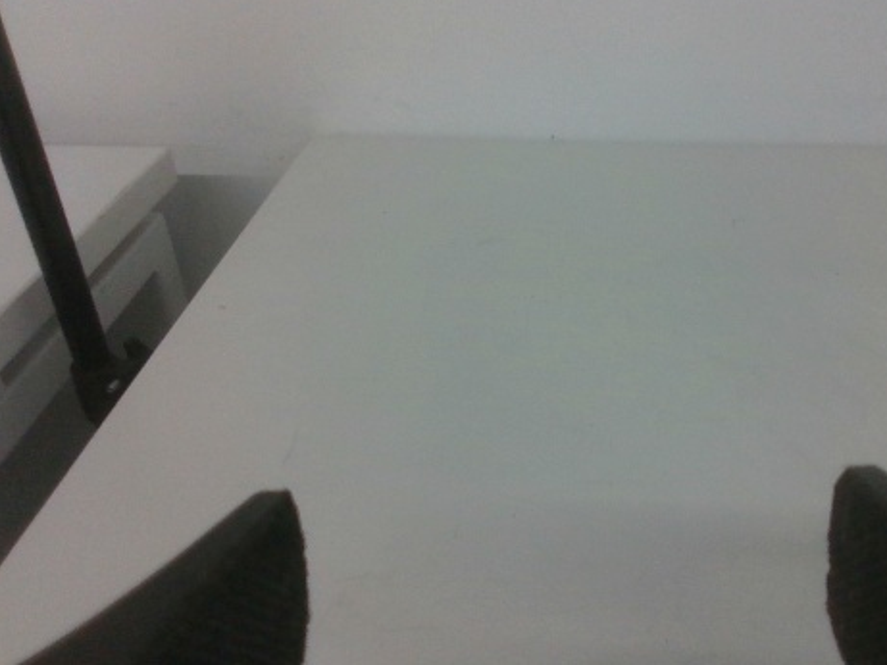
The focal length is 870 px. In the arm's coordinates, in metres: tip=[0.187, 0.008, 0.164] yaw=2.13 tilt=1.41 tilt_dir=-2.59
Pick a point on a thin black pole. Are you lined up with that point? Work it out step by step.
Thin black pole: pixel (37, 204)
Where the gripper would land if lowered straight down: below the image
Gap right in the image ≈ -0.228 m
Gap up in the image ≈ 0.275 m
Image right, in the arm's axes = (cos(yaw), sin(yaw)) = (cos(2.13), sin(2.13)) = (-0.531, 0.848)
Image up, in the arm's axes = (-sin(yaw), cos(yaw)) = (-0.848, -0.531)
Move = gap right · image right + gap up · image up = -0.228 · (-0.531, 0.848) + 0.275 · (-0.848, -0.531) = (-0.112, -0.339) m
New position = tip + move = (0.187, 0.008) + (-0.112, -0.339) = (0.075, -0.331) m
Length of the move = √((-0.112)² + (-0.339)²) = 0.357 m
Lined up (within 0.02 m)? 0.357 ≥ 0.02, so no
